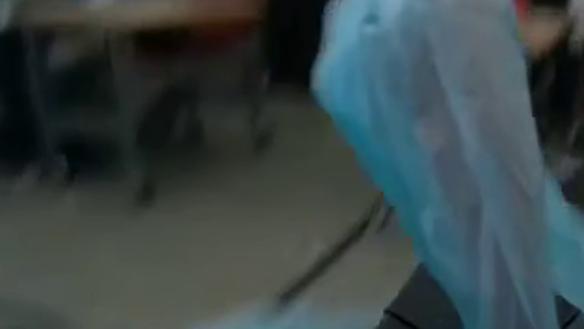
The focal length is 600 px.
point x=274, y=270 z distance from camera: 273 cm
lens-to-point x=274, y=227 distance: 314 cm
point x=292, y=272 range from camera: 271 cm
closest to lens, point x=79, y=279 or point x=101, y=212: Point x=79, y=279
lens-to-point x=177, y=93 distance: 413 cm
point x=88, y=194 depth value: 365 cm
